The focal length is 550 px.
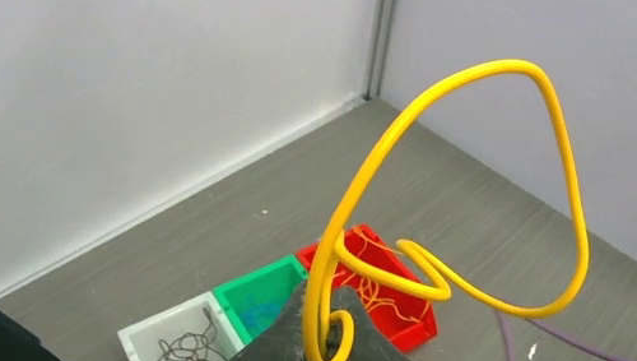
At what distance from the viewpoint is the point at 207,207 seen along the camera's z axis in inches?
35.68

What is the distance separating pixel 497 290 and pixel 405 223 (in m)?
0.181

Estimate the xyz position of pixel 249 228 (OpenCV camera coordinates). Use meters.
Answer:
(-0.110, 0.078, 0.877)

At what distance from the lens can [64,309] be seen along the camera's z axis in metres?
0.745

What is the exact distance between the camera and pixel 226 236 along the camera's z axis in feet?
2.828

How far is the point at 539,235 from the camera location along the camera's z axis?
2.968ft

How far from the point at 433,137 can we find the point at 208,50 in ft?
1.563

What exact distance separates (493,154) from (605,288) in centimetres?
31.3

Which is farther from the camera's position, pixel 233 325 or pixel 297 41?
pixel 297 41

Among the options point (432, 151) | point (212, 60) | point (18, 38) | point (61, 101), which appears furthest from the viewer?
point (432, 151)

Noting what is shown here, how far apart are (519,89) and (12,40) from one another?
2.455 feet

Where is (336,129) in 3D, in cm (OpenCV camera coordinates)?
(3.7, -9.7, 108.5)

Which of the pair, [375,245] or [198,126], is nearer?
[375,245]

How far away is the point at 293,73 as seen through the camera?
98.8cm

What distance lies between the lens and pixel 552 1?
2.747ft

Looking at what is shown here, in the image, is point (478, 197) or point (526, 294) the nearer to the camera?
point (526, 294)

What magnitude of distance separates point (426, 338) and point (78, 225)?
527 millimetres

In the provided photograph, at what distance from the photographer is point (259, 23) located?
34.29 inches

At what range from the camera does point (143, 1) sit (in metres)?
0.711

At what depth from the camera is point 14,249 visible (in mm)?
756

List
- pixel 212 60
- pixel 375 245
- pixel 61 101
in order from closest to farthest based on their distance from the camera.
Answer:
pixel 61 101 < pixel 375 245 < pixel 212 60

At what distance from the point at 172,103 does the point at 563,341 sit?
0.660 metres

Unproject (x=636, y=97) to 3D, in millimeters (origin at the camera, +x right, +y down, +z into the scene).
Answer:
(468, -121, 807)
